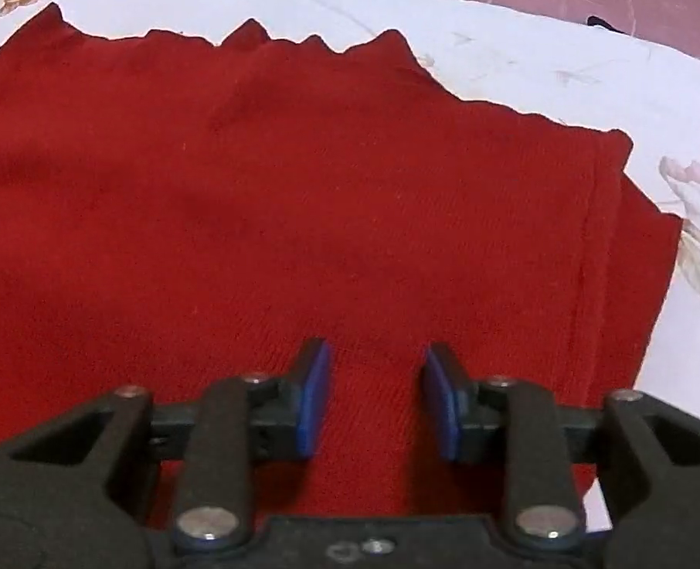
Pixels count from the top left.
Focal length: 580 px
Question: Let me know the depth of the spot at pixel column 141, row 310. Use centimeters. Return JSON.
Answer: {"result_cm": 18.2}

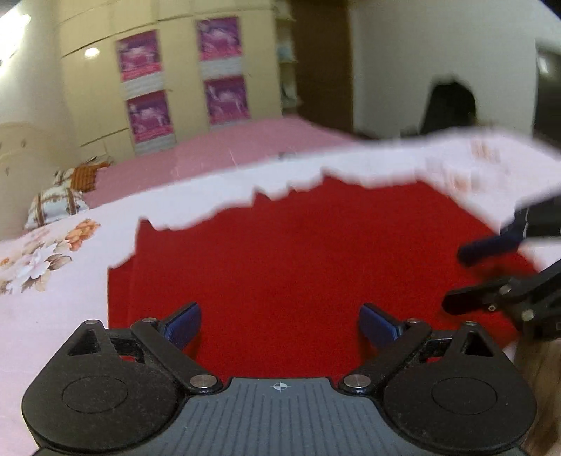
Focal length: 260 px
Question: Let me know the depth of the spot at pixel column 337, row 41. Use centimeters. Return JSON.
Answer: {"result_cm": 248.6}

